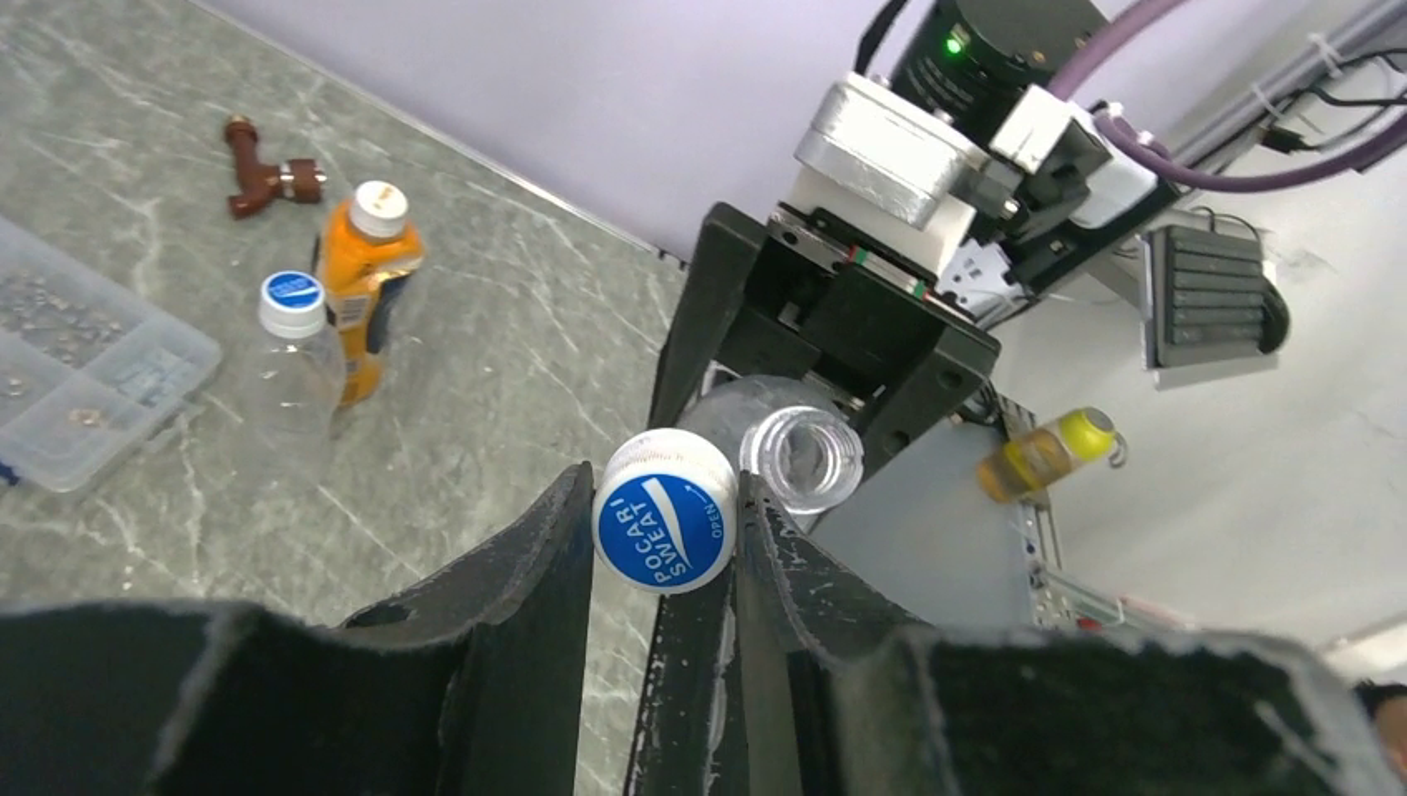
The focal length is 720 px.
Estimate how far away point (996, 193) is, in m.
0.196
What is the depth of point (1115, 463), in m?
0.886
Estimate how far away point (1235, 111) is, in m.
0.679
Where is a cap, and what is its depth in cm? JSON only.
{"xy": [291, 294], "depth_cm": 37.6}
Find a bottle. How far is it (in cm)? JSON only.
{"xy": [1077, 440], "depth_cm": 87.1}
